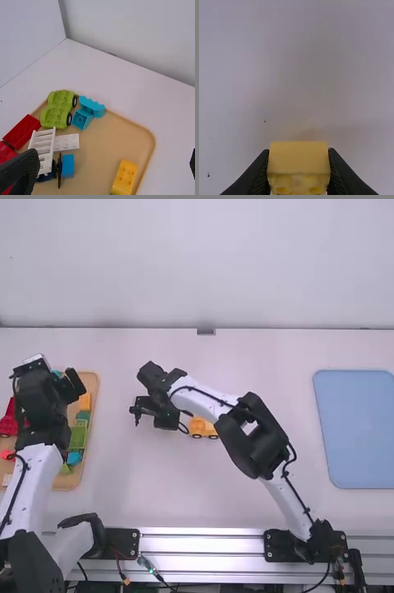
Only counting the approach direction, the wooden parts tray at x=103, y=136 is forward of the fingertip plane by 0.199 metres.
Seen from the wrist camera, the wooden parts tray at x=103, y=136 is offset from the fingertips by 0.024 metres left.
